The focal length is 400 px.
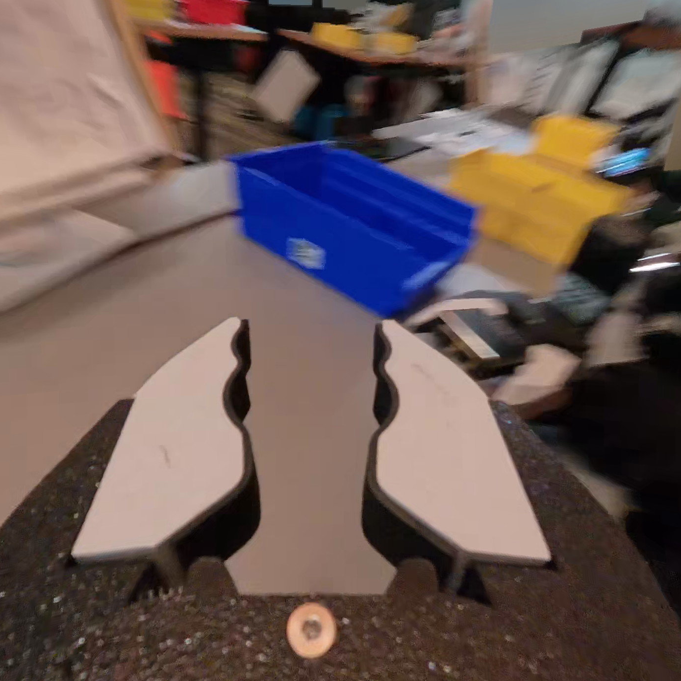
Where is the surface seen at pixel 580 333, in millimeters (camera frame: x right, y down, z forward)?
(192, -5, 337)

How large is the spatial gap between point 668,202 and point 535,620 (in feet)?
4.128

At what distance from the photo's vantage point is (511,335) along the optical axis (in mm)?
299

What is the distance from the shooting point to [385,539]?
0.073 metres

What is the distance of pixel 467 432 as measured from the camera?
0.084 metres

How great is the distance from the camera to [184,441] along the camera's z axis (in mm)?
77

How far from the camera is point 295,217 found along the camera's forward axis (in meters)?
0.501

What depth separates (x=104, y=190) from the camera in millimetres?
387

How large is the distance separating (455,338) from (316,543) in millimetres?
175

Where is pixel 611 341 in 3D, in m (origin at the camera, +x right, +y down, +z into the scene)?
(0.333, 0.002, 0.519)

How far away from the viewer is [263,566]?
0.259 m

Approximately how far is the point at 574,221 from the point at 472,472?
770 mm

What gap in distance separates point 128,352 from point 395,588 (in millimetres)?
385

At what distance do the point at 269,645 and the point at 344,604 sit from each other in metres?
0.010

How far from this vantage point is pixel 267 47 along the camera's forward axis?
3529mm

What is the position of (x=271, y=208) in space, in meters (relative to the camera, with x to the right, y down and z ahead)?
(-0.092, -0.171, 0.520)

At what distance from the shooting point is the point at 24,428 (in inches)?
11.52
